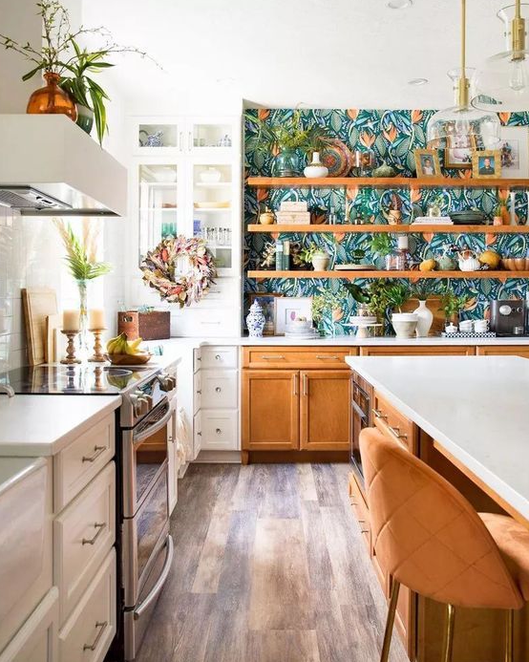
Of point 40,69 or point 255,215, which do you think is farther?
point 255,215

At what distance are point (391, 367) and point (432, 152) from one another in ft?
9.38

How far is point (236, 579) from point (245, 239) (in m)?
3.03

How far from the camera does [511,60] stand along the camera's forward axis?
1396 mm

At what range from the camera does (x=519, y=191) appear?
4.89m

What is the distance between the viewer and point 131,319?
14.0ft

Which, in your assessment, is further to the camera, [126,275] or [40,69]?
[126,275]

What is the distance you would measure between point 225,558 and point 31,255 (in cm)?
170

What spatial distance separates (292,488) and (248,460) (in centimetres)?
67

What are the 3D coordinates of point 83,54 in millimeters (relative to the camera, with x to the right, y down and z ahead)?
(-721, -1100, 2299)

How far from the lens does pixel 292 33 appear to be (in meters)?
3.44

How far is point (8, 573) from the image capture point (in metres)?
1.11

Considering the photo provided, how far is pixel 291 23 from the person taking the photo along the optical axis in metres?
3.32

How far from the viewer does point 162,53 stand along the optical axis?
12.2 feet

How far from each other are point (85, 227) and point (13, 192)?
4.07ft

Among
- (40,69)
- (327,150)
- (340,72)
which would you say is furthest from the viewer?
(327,150)

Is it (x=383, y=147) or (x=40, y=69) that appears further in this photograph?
(x=383, y=147)

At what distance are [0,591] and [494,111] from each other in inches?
65.8

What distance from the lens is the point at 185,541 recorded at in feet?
9.52

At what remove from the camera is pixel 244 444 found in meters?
4.27

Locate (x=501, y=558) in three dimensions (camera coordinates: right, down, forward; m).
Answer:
(0.51, 0.49, 1.24)

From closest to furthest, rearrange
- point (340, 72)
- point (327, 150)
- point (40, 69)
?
point (40, 69)
point (340, 72)
point (327, 150)

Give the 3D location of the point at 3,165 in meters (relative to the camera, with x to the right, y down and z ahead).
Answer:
(-0.86, -0.55, 1.91)
